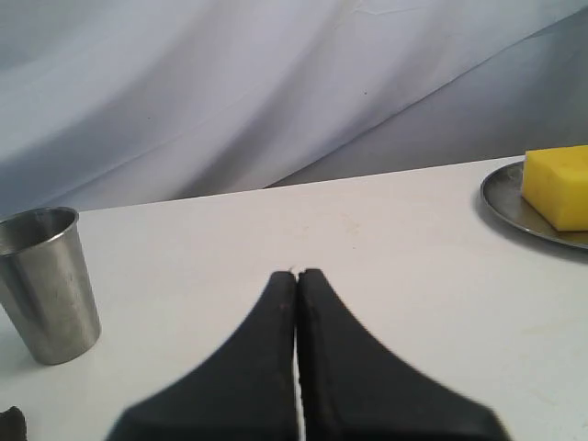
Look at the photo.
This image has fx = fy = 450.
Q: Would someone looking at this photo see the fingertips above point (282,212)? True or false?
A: False
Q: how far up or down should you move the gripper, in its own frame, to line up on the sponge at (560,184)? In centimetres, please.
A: 8 down
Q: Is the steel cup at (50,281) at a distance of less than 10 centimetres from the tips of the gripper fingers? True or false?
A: False
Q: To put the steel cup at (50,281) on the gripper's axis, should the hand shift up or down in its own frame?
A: down
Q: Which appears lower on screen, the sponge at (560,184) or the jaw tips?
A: The jaw tips
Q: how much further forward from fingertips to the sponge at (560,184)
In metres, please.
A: 0.35
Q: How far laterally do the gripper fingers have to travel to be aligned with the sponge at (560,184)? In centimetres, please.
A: 27 right
